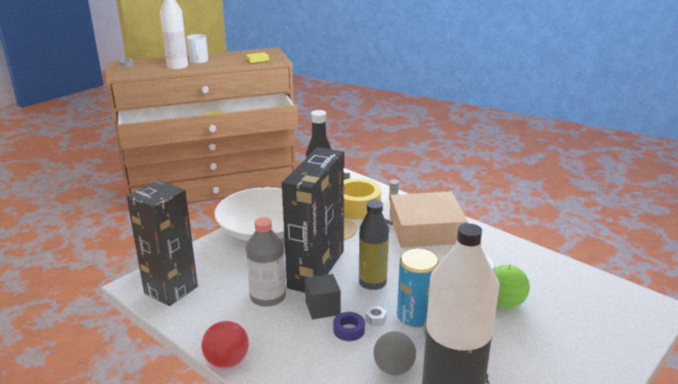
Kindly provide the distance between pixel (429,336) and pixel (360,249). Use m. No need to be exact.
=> Around 0.3 m.
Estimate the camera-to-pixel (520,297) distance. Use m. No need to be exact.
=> Around 1.1 m.
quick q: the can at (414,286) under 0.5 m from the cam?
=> Nope.
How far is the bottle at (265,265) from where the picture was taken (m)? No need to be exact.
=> Around 1.1 m.
